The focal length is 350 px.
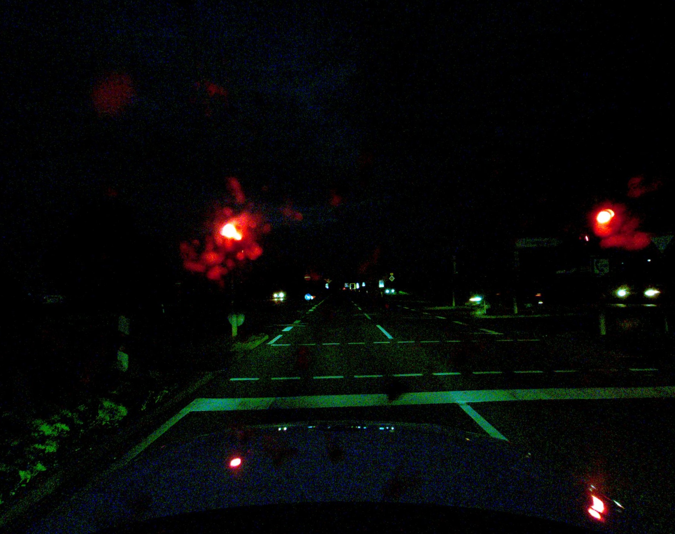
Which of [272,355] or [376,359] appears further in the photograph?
[272,355]

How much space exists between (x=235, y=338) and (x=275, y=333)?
83.9 inches

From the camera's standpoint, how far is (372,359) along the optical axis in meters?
7.40

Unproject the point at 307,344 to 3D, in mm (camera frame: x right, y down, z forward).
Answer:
(-845, 2125, 9684)

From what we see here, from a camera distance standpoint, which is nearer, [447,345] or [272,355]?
[272,355]

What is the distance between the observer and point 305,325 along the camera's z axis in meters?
15.0

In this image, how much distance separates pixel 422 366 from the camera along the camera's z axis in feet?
22.3

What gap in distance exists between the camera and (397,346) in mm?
9114

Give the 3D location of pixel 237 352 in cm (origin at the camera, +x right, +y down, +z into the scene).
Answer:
(-248, 208, 855)

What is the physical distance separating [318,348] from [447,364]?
134 inches

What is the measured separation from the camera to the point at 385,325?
14.1 metres

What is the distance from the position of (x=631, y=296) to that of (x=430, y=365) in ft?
82.2

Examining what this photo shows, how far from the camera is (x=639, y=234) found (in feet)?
34.9

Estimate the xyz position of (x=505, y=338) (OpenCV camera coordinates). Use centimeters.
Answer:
(487, 207, 1033)

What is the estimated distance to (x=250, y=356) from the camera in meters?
8.09

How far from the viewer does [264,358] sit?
25.6 ft

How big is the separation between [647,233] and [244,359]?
1187 centimetres

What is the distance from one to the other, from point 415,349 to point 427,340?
163 centimetres

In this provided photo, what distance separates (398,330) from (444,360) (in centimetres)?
539

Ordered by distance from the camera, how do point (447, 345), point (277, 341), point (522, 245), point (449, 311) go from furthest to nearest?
point (449, 311), point (522, 245), point (277, 341), point (447, 345)

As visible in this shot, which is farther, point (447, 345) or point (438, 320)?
point (438, 320)

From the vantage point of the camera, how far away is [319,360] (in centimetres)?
747

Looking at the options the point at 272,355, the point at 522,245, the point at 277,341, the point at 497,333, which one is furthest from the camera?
the point at 522,245
